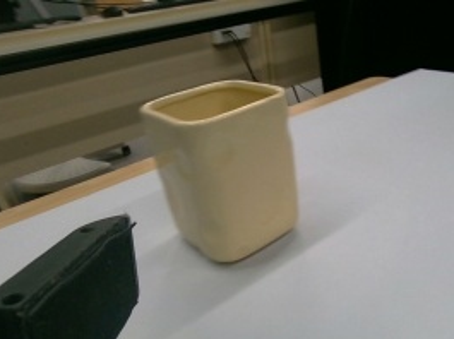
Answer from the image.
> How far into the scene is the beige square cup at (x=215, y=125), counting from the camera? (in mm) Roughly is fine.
211mm
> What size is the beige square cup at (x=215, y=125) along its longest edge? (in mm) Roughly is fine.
133mm
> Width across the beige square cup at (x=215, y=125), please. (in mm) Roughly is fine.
93mm
